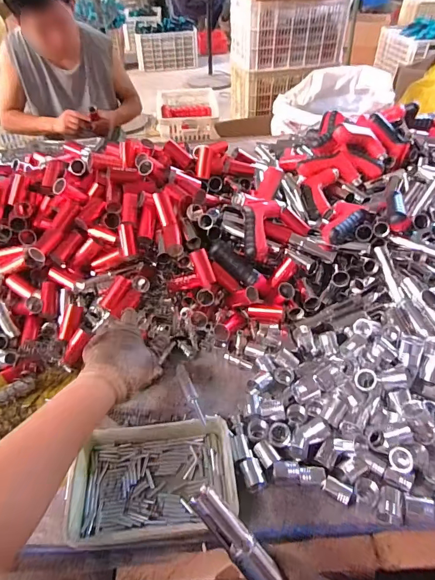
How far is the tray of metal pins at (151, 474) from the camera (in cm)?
51.3
